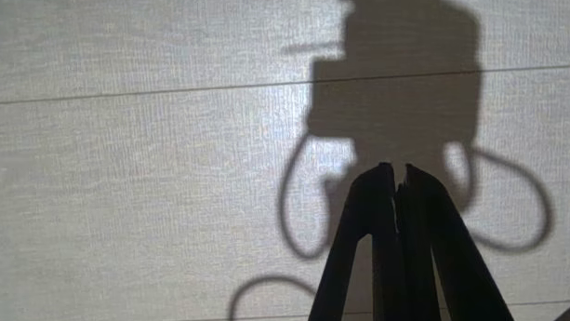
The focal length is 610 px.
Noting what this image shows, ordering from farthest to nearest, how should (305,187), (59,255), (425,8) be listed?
(59,255), (305,187), (425,8)

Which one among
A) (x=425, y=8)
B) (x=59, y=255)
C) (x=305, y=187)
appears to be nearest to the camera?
(x=425, y=8)

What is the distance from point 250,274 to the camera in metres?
0.518

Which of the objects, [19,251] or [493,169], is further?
[19,251]

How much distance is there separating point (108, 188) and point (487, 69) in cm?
32.2

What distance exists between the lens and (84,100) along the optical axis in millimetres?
509

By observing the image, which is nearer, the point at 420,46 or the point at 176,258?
the point at 420,46

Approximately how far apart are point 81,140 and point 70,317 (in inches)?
6.31

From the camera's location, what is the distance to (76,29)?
0.500 m

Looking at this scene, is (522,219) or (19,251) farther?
(19,251)

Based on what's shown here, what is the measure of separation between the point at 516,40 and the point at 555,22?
32mm

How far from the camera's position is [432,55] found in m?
0.470

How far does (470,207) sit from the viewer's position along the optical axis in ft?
1.595

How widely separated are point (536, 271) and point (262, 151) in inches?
9.84

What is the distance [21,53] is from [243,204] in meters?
0.210

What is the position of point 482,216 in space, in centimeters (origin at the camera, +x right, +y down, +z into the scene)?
(16.3, 4.5, 48.6)

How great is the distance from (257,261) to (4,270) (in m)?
0.222

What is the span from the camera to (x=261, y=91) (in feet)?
1.610

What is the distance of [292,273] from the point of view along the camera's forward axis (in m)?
0.513

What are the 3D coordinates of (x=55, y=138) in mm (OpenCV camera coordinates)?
(-185, -17, 518)

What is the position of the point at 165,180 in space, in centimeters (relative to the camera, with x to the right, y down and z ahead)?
(-9.6, 1.7, 51.2)

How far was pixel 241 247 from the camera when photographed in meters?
0.514

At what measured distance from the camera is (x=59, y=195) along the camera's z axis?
0.526m
